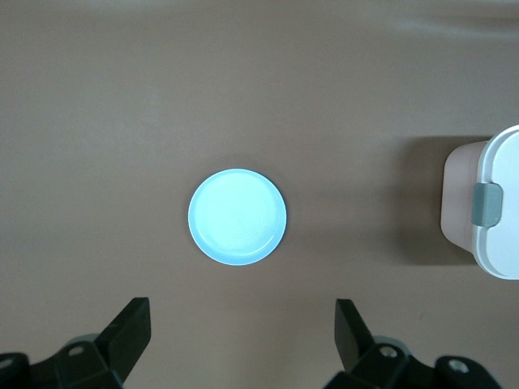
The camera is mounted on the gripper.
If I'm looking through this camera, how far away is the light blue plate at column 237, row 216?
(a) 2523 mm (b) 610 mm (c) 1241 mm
(b) 610 mm
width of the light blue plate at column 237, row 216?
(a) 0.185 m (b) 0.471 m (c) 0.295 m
(a) 0.185 m
